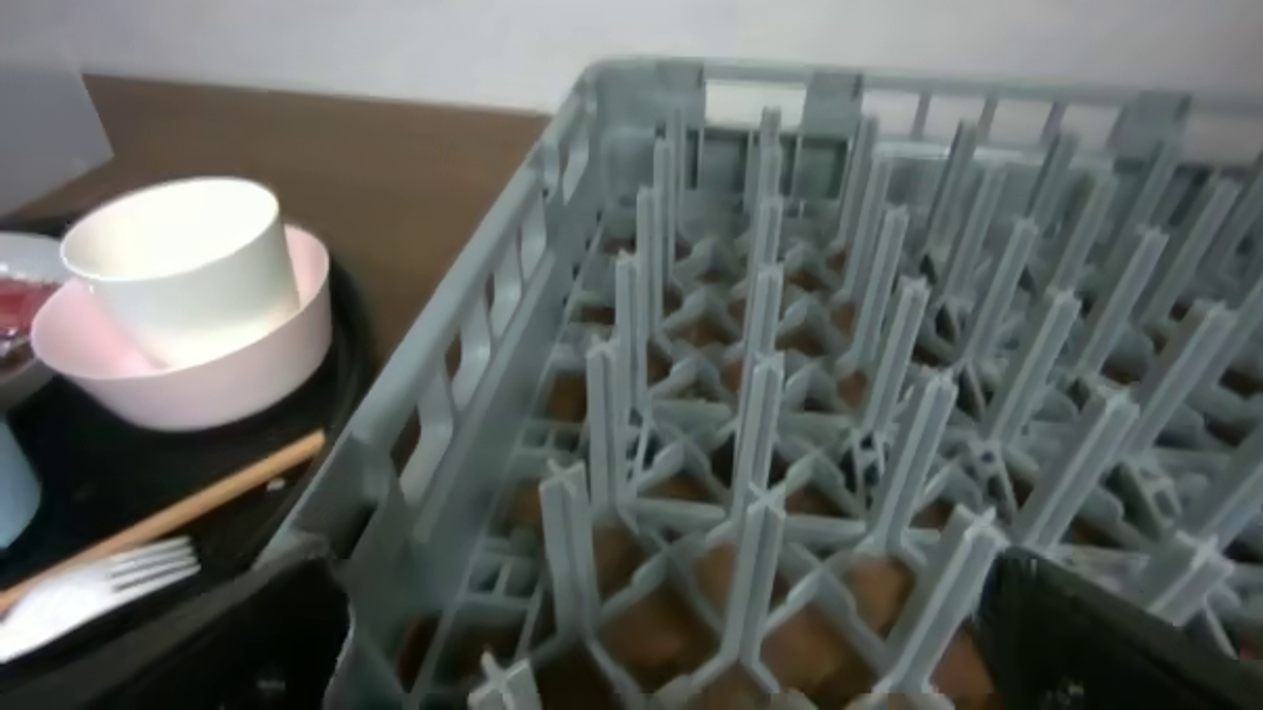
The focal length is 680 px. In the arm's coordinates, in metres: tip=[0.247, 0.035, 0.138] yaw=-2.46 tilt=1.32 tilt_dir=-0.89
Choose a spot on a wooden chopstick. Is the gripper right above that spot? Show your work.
Wooden chopstick: at (191, 505)
Spot straight below the gripper: below the picture
Offset right in the picture ≈ -0.186 m
Offset up in the picture ≈ 0.110 m
Picture right, in the arm's axes = (cos(yaw), sin(yaw)) = (cos(-2.46), sin(-2.46)) = (-0.777, -0.630)
Picture up, in the arm's axes = (-sin(yaw), cos(yaw)) = (0.630, -0.777)
Move = offset right * picture right + offset up * picture up = -0.186 * (-0.777, -0.630) + 0.110 * (0.630, -0.777) = (0.214, 0.032) m
New position = tip + move = (0.247, 0.035) + (0.214, 0.032) = (0.461, 0.067) m
Distance to move = sqrt(0.214^2 + 0.032^2) = 0.216 m
Lined up (within 0.02 m)? 0.216 >= 0.02, so no
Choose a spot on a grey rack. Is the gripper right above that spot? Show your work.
Grey rack: at (838, 378)
Spot straight below the gripper: below the picture
Offset right in the picture ≈ 0.086 m
Offset up in the picture ≈ 0.197 m
Picture right, in the arm's axes = (cos(yaw), sin(yaw)) = (cos(-2.46), sin(-2.46)) = (-0.777, -0.630)
Picture up, in the arm's axes = (-sin(yaw), cos(yaw)) = (0.630, -0.777)
Move = offset right * picture right + offset up * picture up = 0.086 * (-0.777, -0.630) + 0.197 * (0.630, -0.777) = (0.057, -0.207) m
New position = tip + move = (0.247, 0.035) + (0.057, -0.207) = (0.304, -0.172) m
Distance to move = sqrt(0.057^2 + (-0.207)^2) = 0.215 m
Lined up (within 0.02 m)? 0.215 >= 0.02, so no
